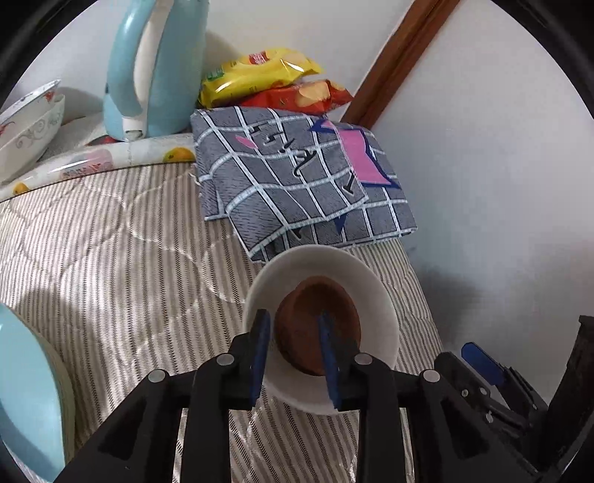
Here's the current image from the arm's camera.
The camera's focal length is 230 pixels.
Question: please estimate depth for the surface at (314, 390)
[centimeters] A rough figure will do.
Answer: 13 cm

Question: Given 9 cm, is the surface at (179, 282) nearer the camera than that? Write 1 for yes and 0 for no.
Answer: 0

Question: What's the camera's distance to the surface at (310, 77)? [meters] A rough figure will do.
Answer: 0.26 m

